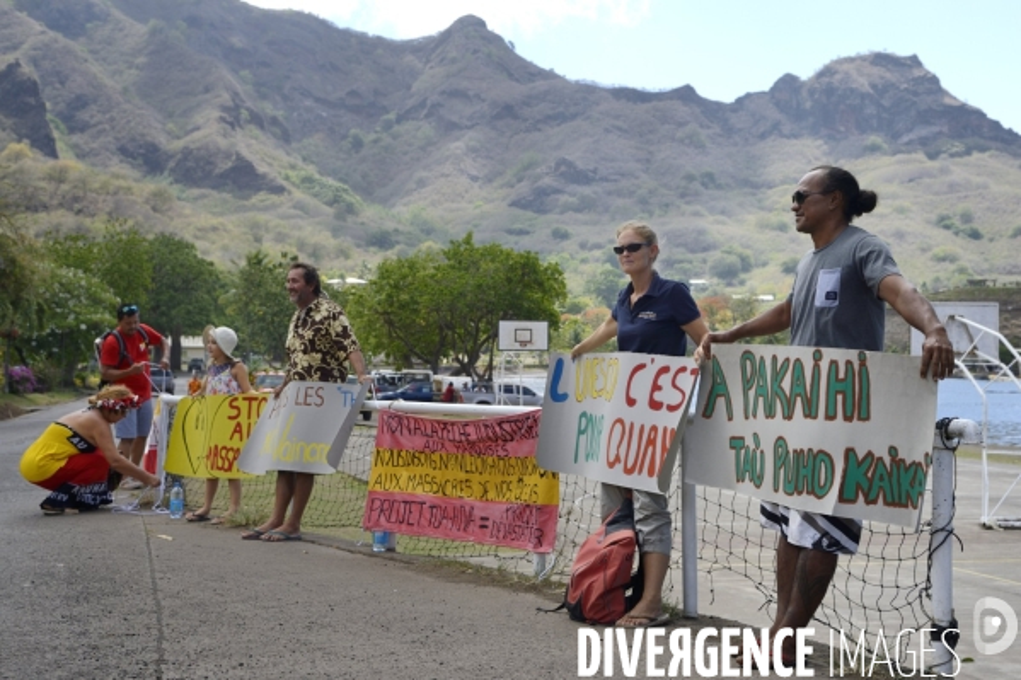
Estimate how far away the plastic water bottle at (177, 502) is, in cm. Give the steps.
Opposite edges: (176, 482), (176, 519)
Real size ≈ 33.7 cm
Size in the image = 519 − 482 = 37 px
Focal length ≈ 1270 px
Distance = focal length × real size / size in the image = 1270 × 33.7 / 37 = 1156.7 cm
